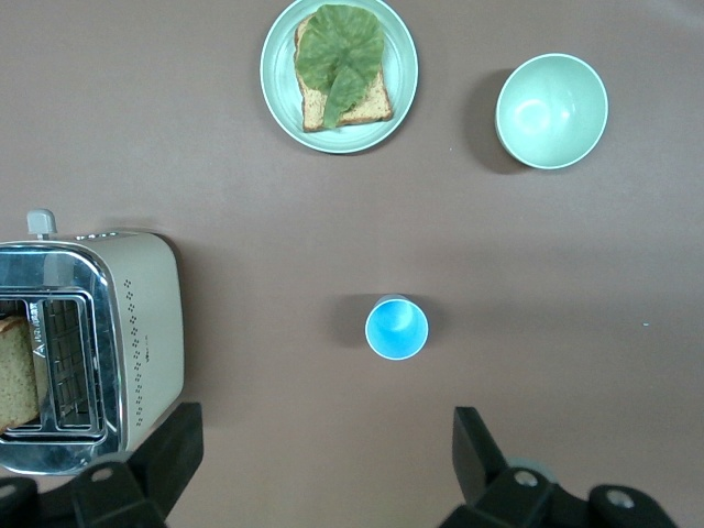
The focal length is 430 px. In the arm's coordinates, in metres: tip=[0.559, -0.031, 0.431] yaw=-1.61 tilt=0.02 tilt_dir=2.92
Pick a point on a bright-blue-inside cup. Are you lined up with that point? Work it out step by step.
Bright-blue-inside cup: pixel (397, 325)
Spot straight below the gripper: (349, 278)
Offset right in the image ≈ 0.066 m
Offset up in the image ≈ -0.065 m
Image right, in the arm's axes = (cos(yaw), sin(yaw)) = (cos(-1.61), sin(-1.61)) = (-0.039, -0.999)
Image up, in the arm's axes = (-sin(yaw), cos(yaw)) = (0.999, -0.039)
Move = offset right × image right + offset up × image up = 0.066 × (-0.039, -0.999) + (-0.065) × (0.999, -0.039) = (-0.068, -0.063) m
New position = tip + move = (0.559, -0.031) + (-0.068, -0.063) = (0.491, -0.094) m
Distance to move = √((-0.068)² + (-0.063)²) = 0.093 m
Lined up (within 0.02 m)? 0.093 ≥ 0.02, so no
